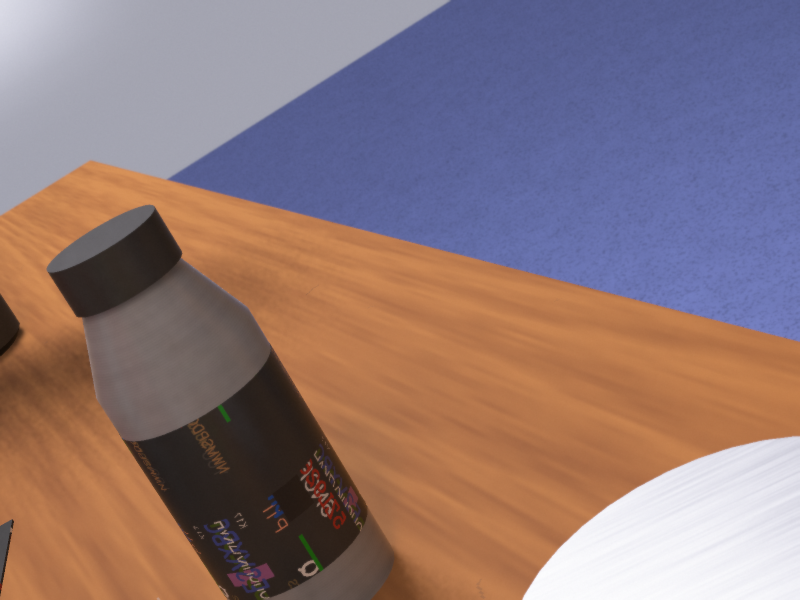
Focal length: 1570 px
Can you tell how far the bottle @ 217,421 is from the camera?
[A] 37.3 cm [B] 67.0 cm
A
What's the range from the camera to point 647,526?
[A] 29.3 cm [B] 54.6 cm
A
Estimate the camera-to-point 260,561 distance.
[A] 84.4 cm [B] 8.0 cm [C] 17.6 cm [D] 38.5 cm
D
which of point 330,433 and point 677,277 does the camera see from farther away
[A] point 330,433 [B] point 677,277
B
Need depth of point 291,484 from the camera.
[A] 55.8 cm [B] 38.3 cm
B
